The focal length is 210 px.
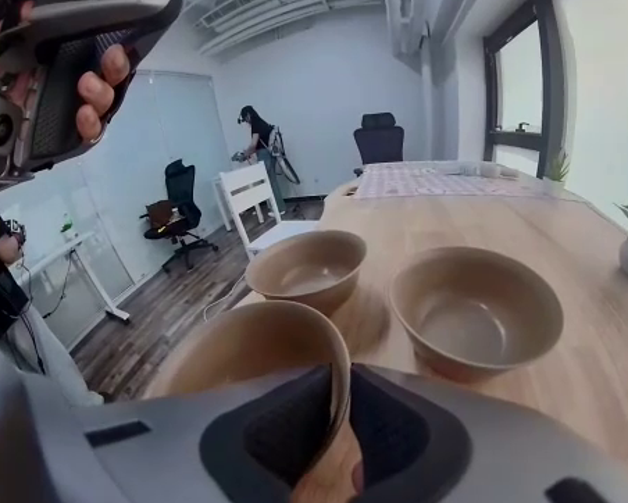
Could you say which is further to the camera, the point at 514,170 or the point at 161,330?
the point at 161,330

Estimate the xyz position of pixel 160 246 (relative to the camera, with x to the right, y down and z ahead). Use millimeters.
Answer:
(-1848, -72, 2287)

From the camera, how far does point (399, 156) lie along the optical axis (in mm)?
2031

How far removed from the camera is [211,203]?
3.158 meters

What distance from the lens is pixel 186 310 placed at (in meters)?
1.546

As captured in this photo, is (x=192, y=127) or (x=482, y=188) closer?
(x=482, y=188)

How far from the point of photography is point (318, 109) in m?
2.741

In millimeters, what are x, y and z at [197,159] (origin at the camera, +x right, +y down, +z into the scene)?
(-1743, -1367, 2858)

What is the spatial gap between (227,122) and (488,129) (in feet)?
12.319

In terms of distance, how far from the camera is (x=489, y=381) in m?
0.098

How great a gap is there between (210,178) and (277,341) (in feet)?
11.747

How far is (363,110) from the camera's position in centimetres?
254.2

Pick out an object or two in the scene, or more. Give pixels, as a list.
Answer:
- table (616,353)

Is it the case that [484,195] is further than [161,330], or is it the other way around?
[161,330]

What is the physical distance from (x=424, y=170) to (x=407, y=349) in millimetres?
840

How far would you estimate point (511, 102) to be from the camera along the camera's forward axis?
982 mm

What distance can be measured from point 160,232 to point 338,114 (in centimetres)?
269.0

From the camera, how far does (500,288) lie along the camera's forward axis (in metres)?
0.124
